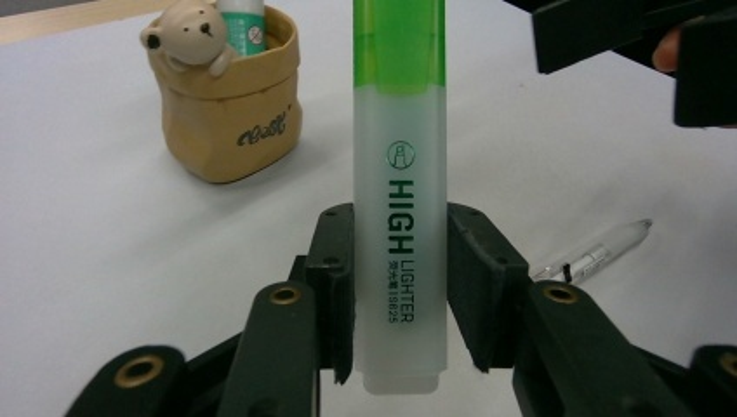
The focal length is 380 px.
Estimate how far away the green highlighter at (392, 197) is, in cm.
8.7
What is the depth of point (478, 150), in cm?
28.1
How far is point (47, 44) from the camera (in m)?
0.302
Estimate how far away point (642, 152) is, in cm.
30.5
